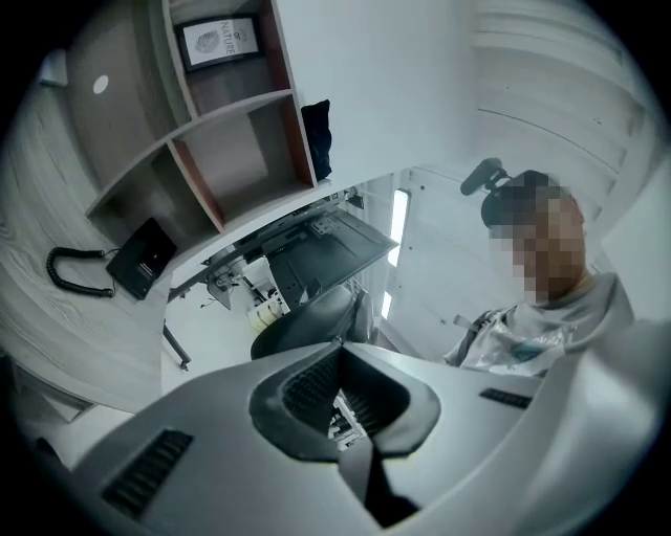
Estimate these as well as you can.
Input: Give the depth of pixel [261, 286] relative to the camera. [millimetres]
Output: approximately 3753 mm
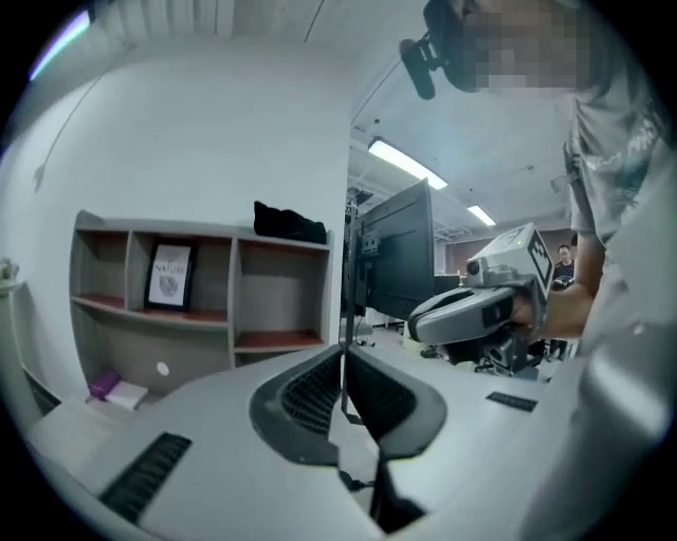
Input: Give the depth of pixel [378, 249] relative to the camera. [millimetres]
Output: approximately 878 mm
